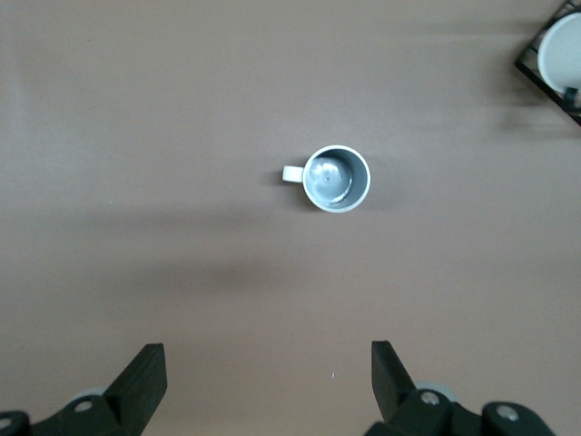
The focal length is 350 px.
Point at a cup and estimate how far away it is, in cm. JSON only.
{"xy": [559, 47], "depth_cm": 41.9}
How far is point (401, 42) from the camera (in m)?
0.496
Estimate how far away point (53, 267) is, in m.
0.533
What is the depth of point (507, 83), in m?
0.505
